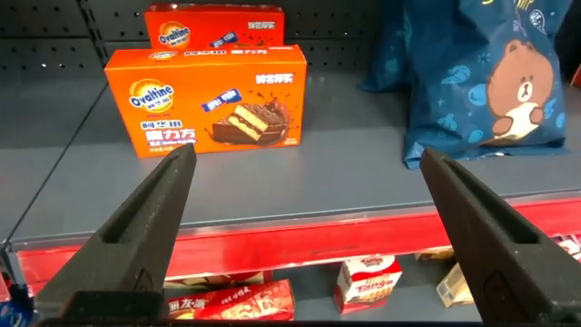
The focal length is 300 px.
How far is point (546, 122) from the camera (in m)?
0.323
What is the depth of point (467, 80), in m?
0.297
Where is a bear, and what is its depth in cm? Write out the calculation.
Pixel: (519, 85)
Opposite edges: (503, 143), (531, 45)
Size in the image = sqrt((531 - 503)^2 + (143 - 45)^2) = 102 px
Actual size: about 10.0 cm
Depth = focal length * actual size / size in the image = 300 * 10.0 / 102 = 29.4 cm
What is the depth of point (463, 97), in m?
0.302
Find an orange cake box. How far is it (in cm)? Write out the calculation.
Pixel: (216, 99)
Opposite edges: (117, 103), (303, 99)
Size in the image = sqrt((303 - 117)^2 + (103 - 99)^2) = 186 px
Actual size: about 17.9 cm
Depth = focal length * actual size / size in the image = 300 * 17.9 / 186 = 28.9 cm
